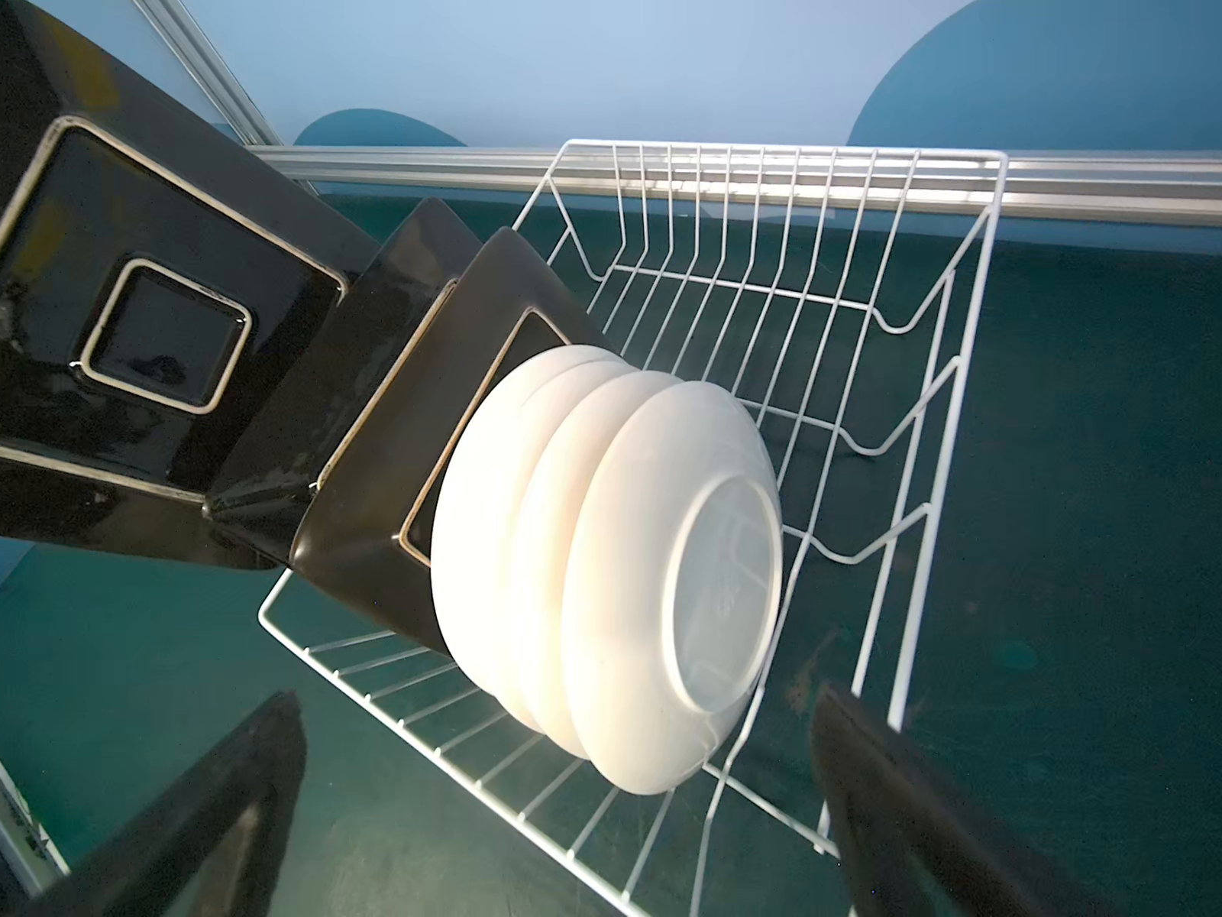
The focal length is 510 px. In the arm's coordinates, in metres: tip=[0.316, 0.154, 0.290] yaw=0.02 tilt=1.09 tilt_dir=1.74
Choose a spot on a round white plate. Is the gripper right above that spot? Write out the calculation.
Round white plate: pixel (671, 594)
Going straight down, the gripper lands at: (647, 756)
Offset right in the image ~ 0.022 m
Offset up in the image ~ 0.056 m
Image right, in the arm's axes = (cos(yaw), sin(yaw)) = (cos(0.02), sin(0.02)) = (1.000, 0.020)
Image up, in the arm's axes = (-sin(yaw), cos(yaw)) = (-0.020, 1.000)
Move = offset right * image right + offset up * image up = 0.022 * (1.000, 0.020) + 0.056 * (-0.020, 1.000) = (0.021, 0.056) m
New position = tip + move = (0.316, 0.154) + (0.021, 0.056) = (0.337, 0.210) m
Length of the move = sqrt(0.021**2 + 0.056**2) = 0.060 m
Lined up (within 0.02 m)? 0.060 >= 0.02, so no
